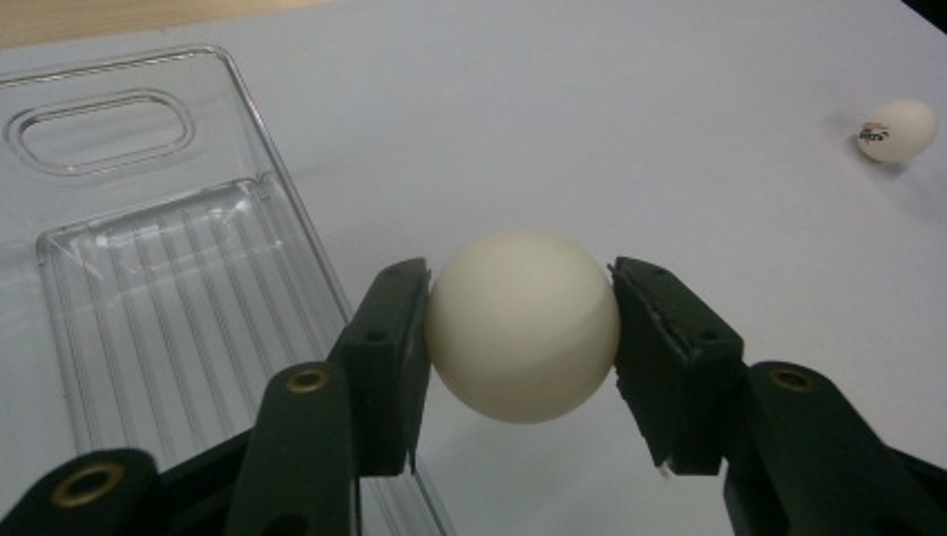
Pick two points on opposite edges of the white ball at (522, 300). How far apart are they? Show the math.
Real size ~ 3.6 cm
Edges: (522, 231), (522, 420)
Apparent size = 420 - 231 = 189 px
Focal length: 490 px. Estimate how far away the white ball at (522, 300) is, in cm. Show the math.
Depth = focal length * real size / apparent size = 490 * 3.6 / 189 = 9.3 cm
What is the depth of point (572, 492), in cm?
19.6
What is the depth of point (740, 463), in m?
0.068
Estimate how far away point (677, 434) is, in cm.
7.3
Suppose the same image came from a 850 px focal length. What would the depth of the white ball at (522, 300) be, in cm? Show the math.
Depth = focal length * real size / apparent size = 850 * 3.6 / 189 = 16.2 cm
